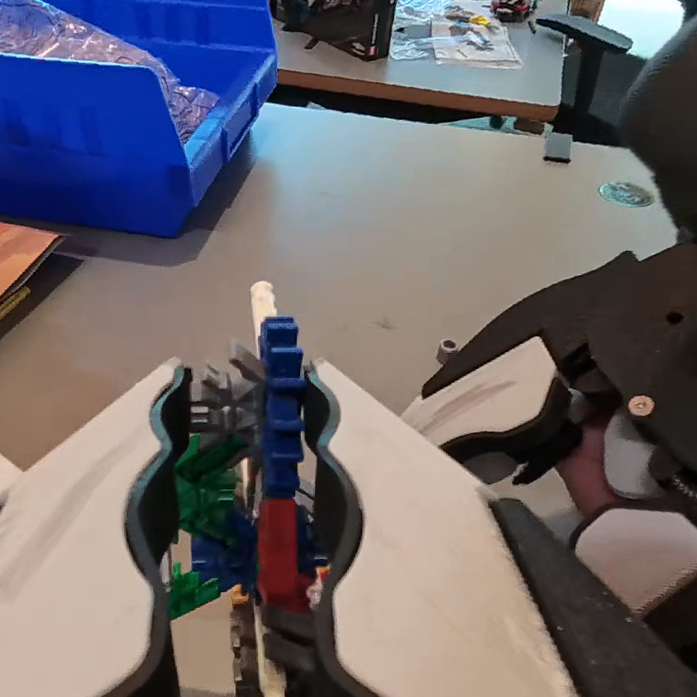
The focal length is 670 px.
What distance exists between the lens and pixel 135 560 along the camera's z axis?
0.077 metres

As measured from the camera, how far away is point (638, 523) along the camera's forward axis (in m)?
0.177

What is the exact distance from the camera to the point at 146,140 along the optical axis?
368mm

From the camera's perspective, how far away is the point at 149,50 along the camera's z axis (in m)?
0.536

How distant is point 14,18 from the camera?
48.3 centimetres

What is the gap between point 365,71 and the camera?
1625mm

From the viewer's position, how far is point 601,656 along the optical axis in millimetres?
73

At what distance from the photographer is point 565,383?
209mm
